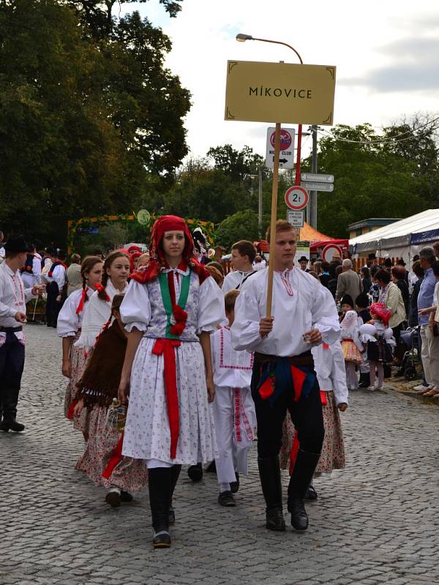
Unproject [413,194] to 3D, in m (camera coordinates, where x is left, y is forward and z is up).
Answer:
(-12.13, 66.38, 6.17)

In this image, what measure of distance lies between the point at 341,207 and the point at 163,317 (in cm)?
6090

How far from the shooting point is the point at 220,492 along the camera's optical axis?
7.04m

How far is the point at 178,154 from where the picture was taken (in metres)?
48.3

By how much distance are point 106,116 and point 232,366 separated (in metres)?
34.1

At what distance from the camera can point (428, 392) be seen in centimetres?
1425

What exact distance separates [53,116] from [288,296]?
30.1 metres

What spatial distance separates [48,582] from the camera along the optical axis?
5.04 metres

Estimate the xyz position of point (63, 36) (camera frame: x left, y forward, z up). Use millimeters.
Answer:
(5498, 37281, 9025)

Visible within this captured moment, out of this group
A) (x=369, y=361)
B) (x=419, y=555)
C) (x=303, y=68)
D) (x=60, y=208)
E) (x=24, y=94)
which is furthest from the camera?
(x=60, y=208)

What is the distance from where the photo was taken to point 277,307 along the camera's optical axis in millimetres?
6289

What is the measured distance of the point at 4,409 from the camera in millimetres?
10172

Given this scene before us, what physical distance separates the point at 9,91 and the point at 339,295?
1766 centimetres

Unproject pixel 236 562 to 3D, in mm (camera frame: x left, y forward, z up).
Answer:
(-89, 5457, -1393)

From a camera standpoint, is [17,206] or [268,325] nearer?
[268,325]

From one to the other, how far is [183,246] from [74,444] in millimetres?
3665

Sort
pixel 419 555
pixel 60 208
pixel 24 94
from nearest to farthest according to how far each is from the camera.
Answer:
pixel 419 555, pixel 24 94, pixel 60 208

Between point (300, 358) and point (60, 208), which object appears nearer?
point (300, 358)

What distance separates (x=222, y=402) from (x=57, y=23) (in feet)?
99.5

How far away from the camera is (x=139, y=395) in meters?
6.03

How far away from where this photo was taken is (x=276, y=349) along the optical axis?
624 centimetres

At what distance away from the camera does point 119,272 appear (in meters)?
8.04

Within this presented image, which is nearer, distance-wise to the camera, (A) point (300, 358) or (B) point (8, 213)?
(A) point (300, 358)
